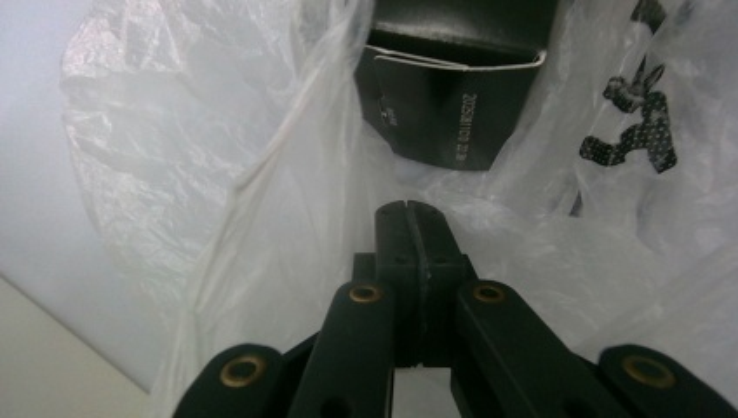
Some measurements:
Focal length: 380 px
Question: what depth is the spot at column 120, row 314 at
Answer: ~0.125 m.

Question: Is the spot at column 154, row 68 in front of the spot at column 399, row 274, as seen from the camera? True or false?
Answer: False.

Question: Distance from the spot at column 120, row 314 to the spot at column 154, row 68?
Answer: ~0.088 m.

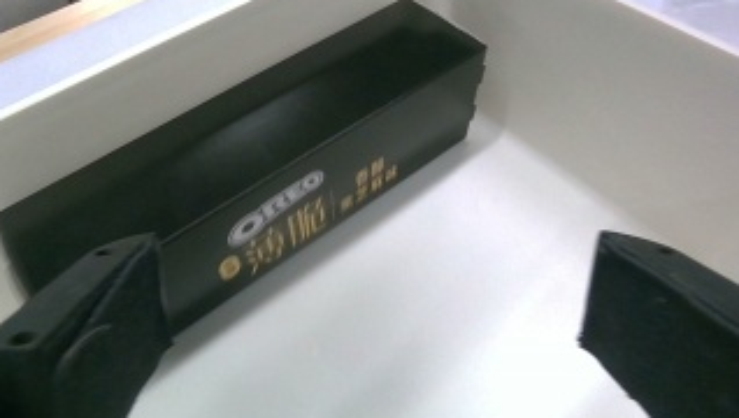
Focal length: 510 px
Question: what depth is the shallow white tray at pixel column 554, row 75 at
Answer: ~0.215 m.

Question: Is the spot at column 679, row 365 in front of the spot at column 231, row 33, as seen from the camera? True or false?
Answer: True.

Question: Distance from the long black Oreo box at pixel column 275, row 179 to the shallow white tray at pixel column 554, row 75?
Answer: ~0.125 m.

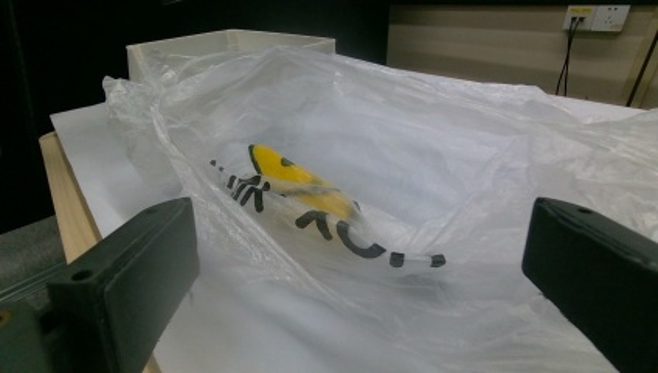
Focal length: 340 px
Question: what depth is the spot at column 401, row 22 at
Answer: ~1.678 m.

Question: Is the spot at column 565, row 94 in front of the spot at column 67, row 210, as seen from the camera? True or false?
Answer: False.

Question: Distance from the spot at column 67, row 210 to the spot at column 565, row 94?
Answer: ~1.603 m.

